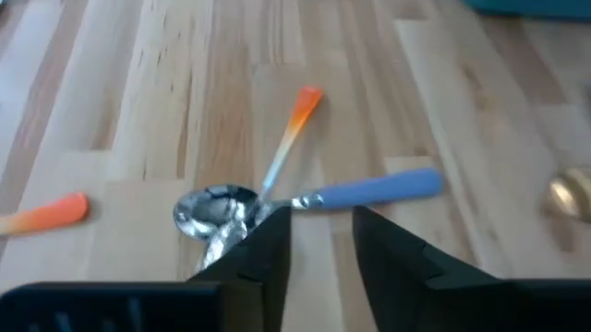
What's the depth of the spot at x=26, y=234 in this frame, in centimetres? 16.4
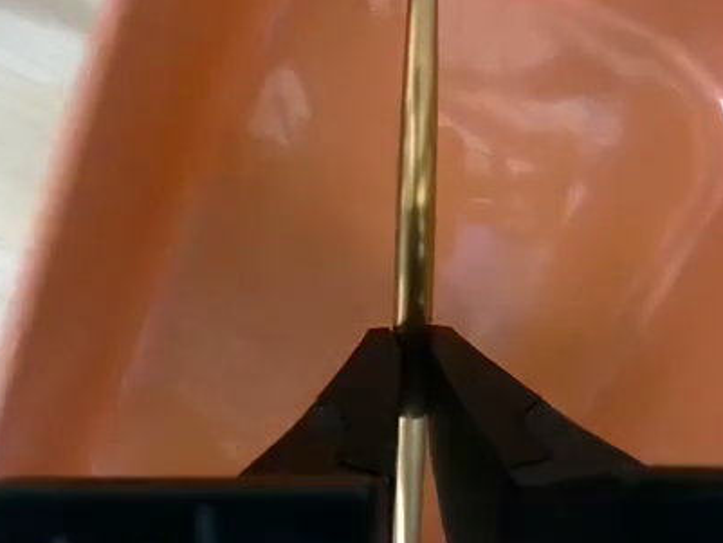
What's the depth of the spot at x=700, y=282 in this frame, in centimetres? 14.4
